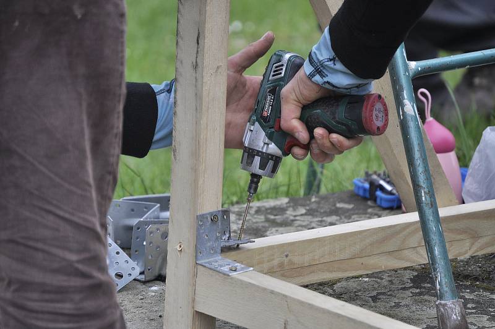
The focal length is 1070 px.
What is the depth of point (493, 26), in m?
2.497
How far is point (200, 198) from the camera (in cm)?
137.9
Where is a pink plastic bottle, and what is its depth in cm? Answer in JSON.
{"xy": [442, 146], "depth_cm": 189.2}
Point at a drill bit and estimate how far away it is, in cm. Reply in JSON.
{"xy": [250, 197], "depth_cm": 157.0}
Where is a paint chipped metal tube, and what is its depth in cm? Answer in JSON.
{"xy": [422, 177], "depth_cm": 137.5}
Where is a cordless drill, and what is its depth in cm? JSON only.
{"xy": [312, 115], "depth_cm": 147.0}
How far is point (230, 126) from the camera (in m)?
1.696
